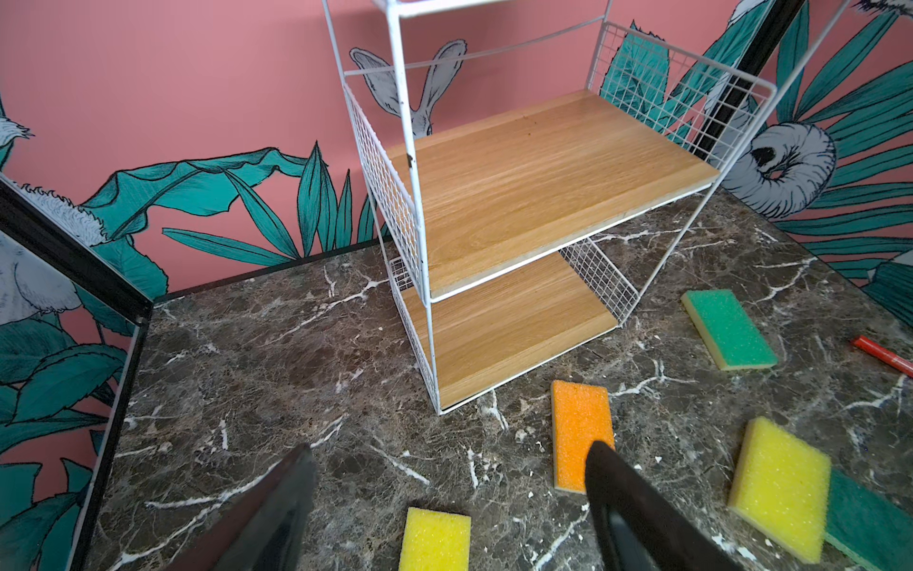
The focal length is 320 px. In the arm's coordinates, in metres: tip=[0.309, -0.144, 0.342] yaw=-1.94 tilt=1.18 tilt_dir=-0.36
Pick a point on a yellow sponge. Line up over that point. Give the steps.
Yellow sponge: at (435, 542)
Where the gripper would land: (450, 542)
Error right in the image ≈ -0.015 m
Error up in the image ≈ 0.001 m
Image right, in the arm's axes = (cos(yaw), sin(yaw)) = (cos(-1.94), sin(-1.94)) = (-0.361, -0.933)
Image up, in the arm's axes = (-sin(yaw), cos(yaw)) = (0.933, -0.361)
Move = error right × image right + error up × image up = -0.015 × (-0.361, -0.933) + 0.001 × (0.933, -0.361) = (0.006, 0.014) m
Goal = tip + move = (0.309, -0.144) + (0.006, 0.014) = (0.315, -0.130) m
Distance to move = √(0.006² + 0.014²) = 0.015 m
Lined up already (within 0.02 m)? 0.015 < 0.02, so yes
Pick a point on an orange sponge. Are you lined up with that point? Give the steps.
Orange sponge: at (581, 417)
Where the gripper would land: (450, 542)
Error right in the image ≈ 0.164 m
Error up in the image ≈ 0.114 m
Image right, in the arm's axes = (cos(yaw), sin(yaw)) = (cos(-1.94), sin(-1.94)) = (-0.361, -0.933)
Image up, in the arm's axes = (-sin(yaw), cos(yaw)) = (0.933, -0.361)
Move = error right × image right + error up × image up = 0.164 × (-0.361, -0.933) + 0.114 × (0.933, -0.361) = (0.047, -0.194) m
Goal = tip + move = (0.309, -0.144) + (0.047, -0.194) = (0.356, -0.338) m
Distance to move = √(0.047² + (-0.194)²) = 0.200 m
Lined up (within 0.02 m)? 0.200 ≥ 0.02, so no
